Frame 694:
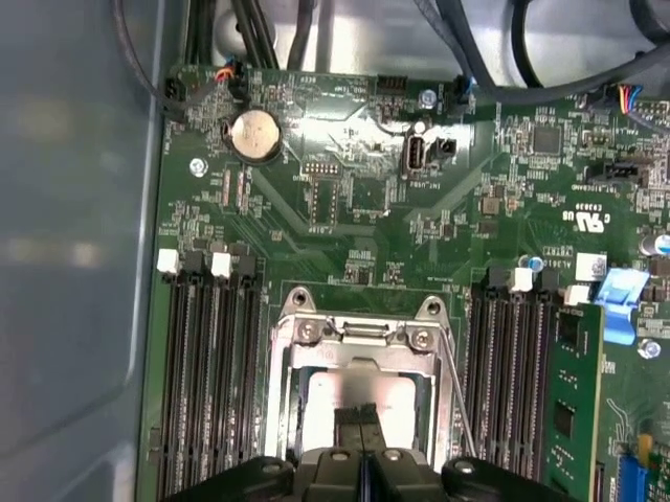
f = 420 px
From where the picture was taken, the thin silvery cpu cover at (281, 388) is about 17 centimetres away.
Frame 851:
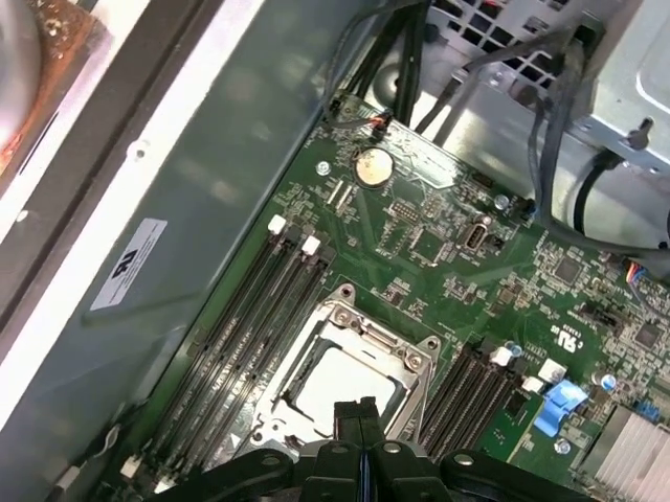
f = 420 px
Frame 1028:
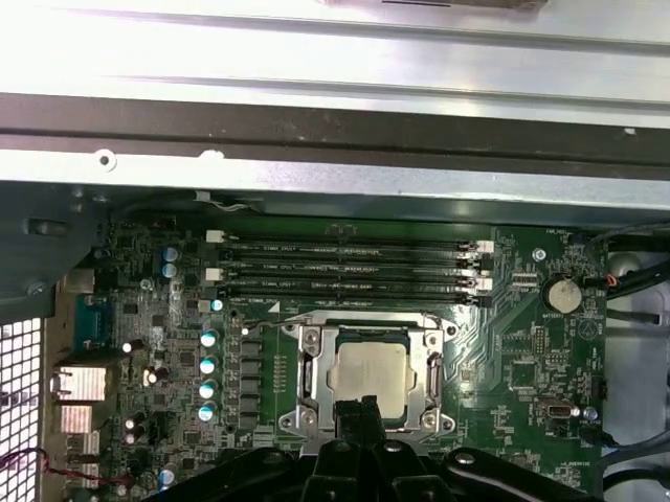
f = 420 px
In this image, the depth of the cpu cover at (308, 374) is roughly 23 centimetres.
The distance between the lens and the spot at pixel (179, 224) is 24 centimetres.
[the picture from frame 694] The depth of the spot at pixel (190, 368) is 17 centimetres.
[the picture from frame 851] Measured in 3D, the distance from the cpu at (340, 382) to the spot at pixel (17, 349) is 16 centimetres.
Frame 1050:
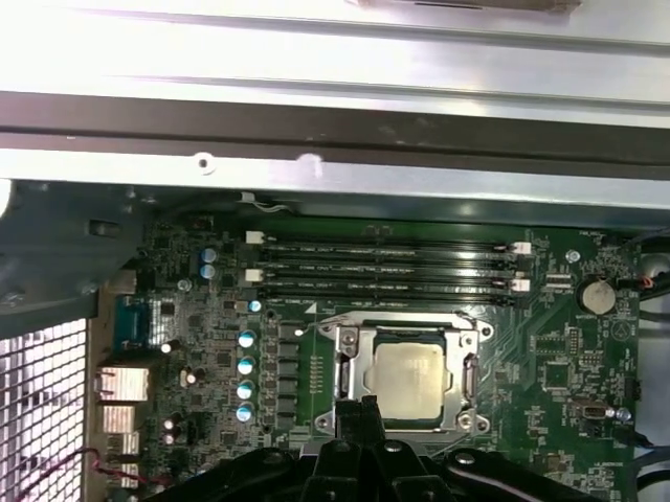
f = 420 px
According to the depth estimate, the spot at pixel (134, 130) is 9 centimetres from the camera.
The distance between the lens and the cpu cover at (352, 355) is 24 centimetres.
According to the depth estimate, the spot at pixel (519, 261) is 23 centimetres from the camera.
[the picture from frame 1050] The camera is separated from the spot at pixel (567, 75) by 27 centimetres.
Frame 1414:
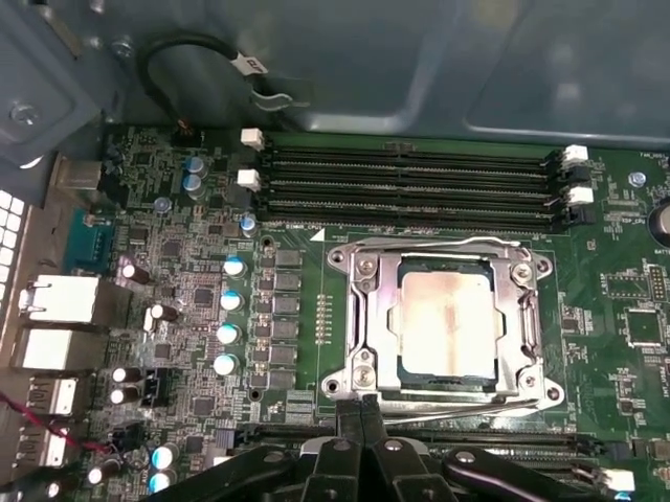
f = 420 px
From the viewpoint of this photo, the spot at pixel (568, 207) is 18 centimetres away.
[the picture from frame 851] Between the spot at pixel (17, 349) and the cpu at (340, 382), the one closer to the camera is the spot at pixel (17, 349).
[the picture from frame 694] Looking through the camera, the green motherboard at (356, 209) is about 17 centimetres away.
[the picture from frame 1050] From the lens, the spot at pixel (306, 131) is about 9 centimetres away.
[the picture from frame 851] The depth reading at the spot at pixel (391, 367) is 22 centimetres.
